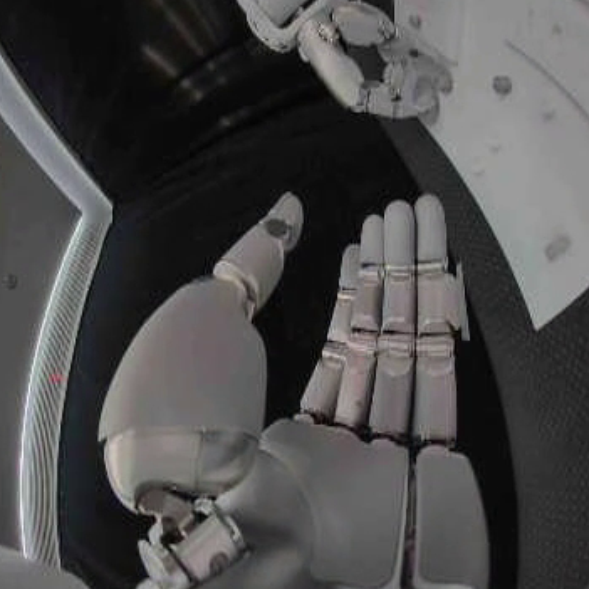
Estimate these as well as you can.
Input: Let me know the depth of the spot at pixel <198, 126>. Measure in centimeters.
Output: approx. 130.8 centimeters
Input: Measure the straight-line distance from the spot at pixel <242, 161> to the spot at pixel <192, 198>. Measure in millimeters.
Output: approx. 345 millimeters
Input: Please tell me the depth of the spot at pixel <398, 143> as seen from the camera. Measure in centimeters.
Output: approx. 43.1 centimeters
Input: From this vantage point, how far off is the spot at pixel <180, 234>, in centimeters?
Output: approx. 111.8 centimeters
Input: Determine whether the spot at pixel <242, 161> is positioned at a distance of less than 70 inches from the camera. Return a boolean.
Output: true
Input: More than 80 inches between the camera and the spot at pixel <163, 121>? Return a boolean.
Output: false
